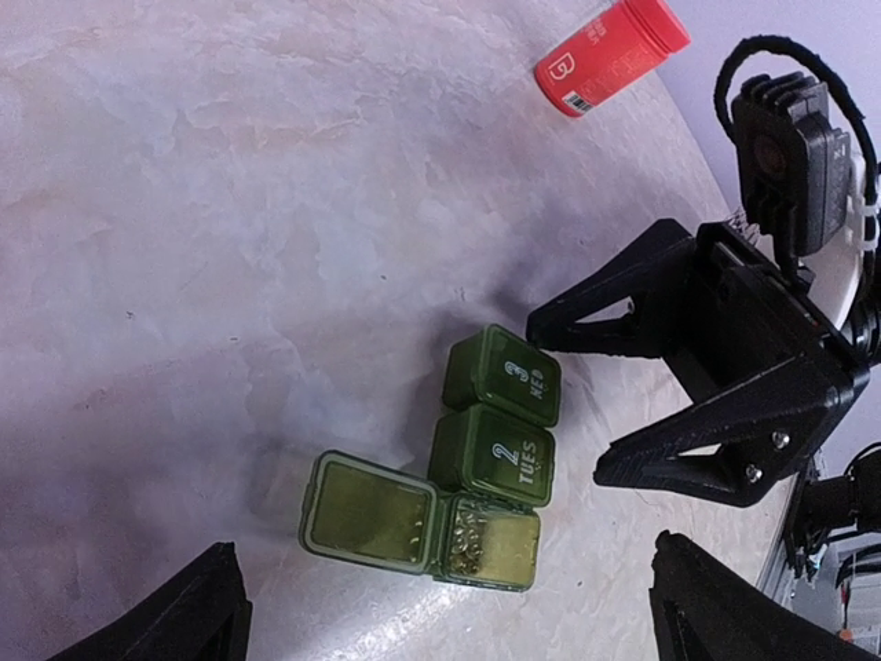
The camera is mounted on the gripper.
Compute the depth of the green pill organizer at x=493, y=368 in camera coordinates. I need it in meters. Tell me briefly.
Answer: Measured from the camera, the green pill organizer at x=493, y=368 is 0.160m away.
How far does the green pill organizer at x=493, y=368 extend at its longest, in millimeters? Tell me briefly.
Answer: Along its longest axis, the green pill organizer at x=493, y=368 measures 42mm.
